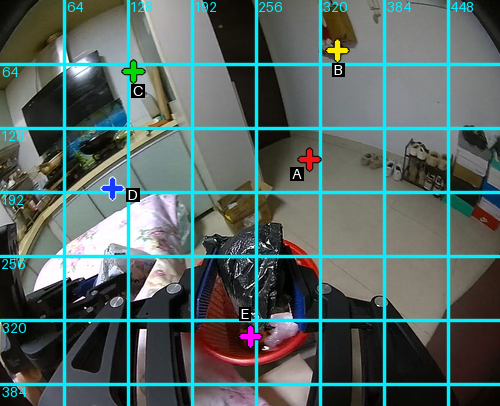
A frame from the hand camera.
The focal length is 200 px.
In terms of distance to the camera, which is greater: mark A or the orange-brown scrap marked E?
Mark A
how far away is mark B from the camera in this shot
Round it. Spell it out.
One hundred thirteen centimetres
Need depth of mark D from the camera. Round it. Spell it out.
One hundred two centimetres
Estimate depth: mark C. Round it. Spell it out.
One hundred fourteen centimetres
